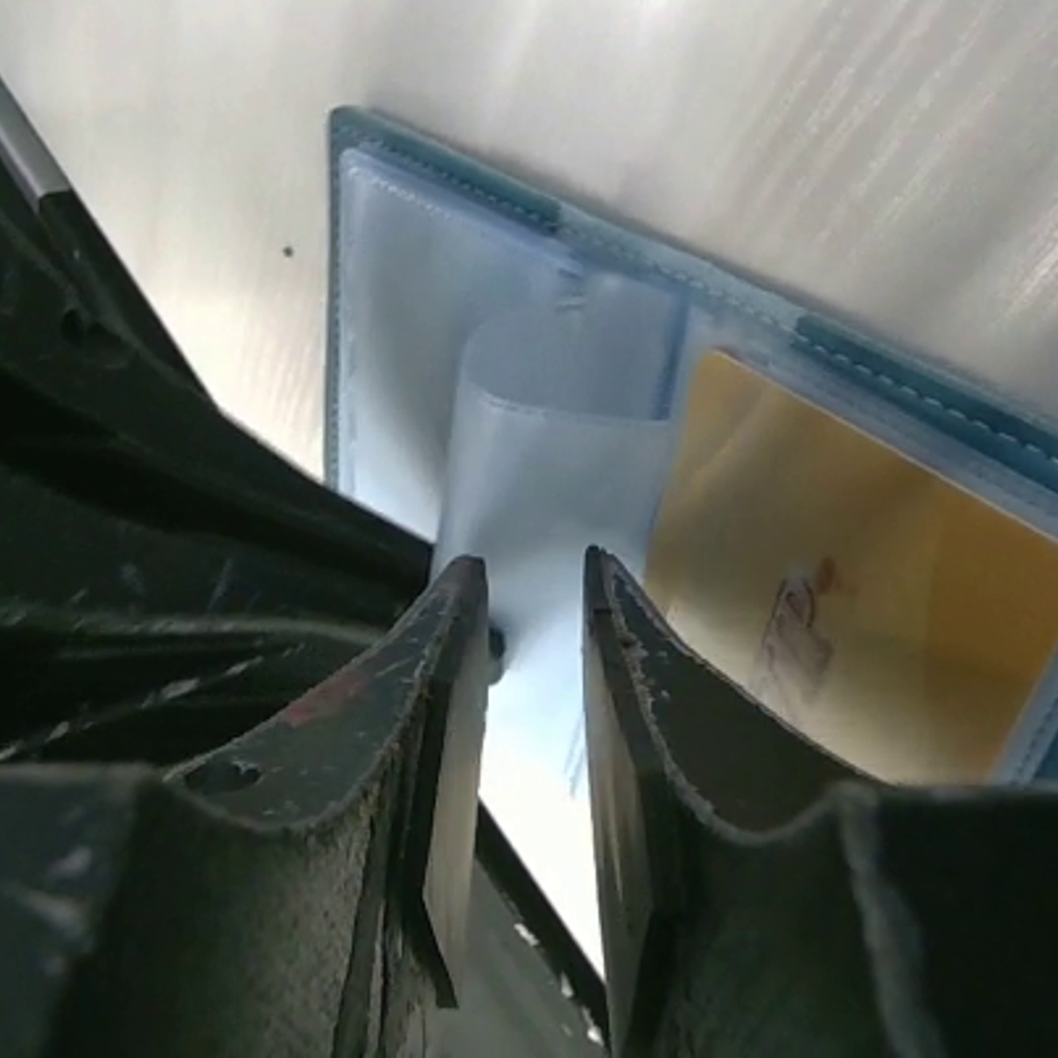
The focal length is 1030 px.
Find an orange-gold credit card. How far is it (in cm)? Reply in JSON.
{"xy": [886, 610], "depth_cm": 12.6}
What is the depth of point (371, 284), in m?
0.192
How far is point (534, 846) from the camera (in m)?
0.212
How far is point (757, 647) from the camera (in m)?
0.142
